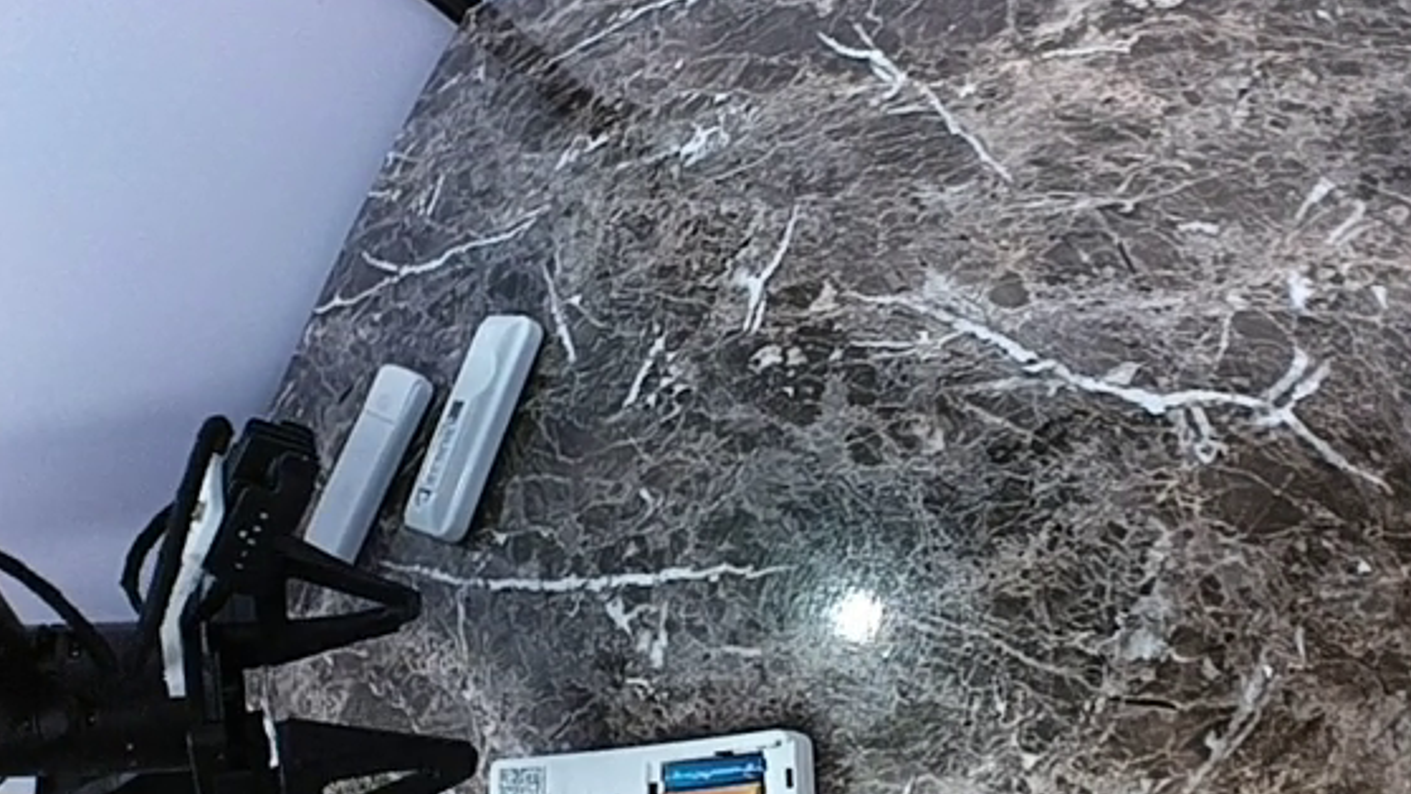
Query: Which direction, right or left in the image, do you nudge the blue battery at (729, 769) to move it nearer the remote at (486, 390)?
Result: left
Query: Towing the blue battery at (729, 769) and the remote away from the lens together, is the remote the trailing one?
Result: no
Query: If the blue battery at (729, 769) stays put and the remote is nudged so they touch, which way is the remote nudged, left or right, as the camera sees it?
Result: right
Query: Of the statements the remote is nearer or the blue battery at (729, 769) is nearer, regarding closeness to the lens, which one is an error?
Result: the remote is nearer
